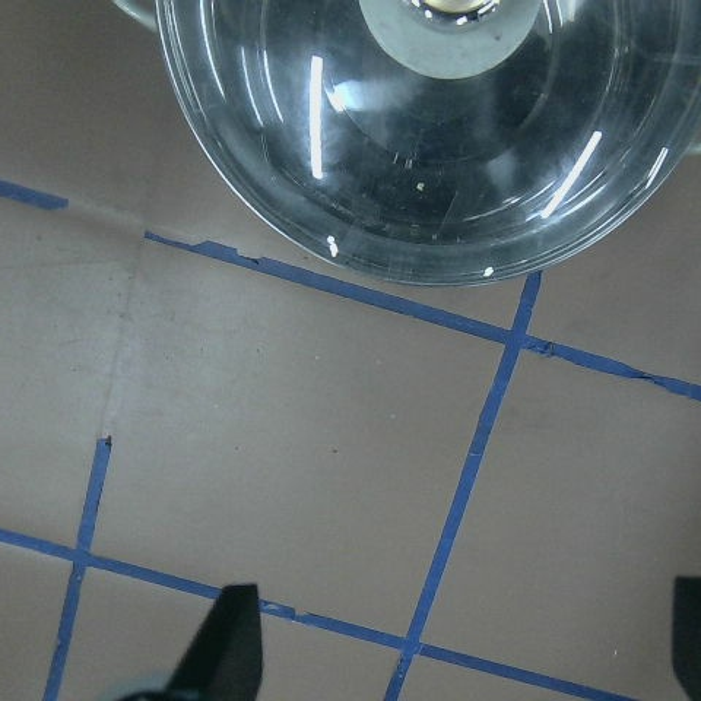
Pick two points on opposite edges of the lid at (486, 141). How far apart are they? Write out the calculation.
True size ≈ 21.8 cm
Opposite edges: (200, 141), (691, 141)
Apparent size = 691 − 200 = 491 px
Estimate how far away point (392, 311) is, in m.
0.447
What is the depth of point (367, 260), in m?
0.309
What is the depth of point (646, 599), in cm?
49.0
